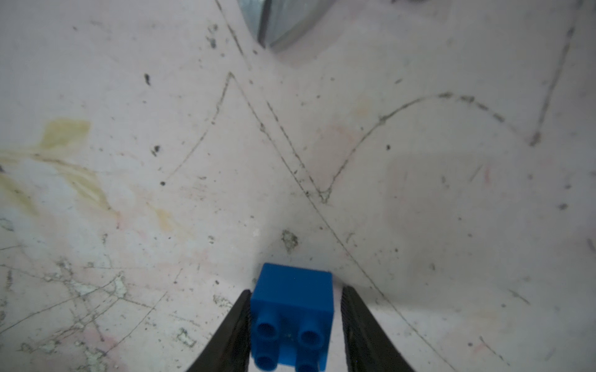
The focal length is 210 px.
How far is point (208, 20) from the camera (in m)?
0.071
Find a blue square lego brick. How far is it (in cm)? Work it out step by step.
Position in the image: (292, 295)
Edges: (251, 314), (331, 326)
Size in the image = sqrt((331 - 251)**2 + (326 - 314)**2) = 81 px
Physical size ~ 3.0 cm
Distance from the camera = focal length * physical size / size in the image = 210 * 3.0 / 81 = 7.8 cm
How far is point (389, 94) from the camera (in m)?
0.070
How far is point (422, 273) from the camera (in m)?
0.088
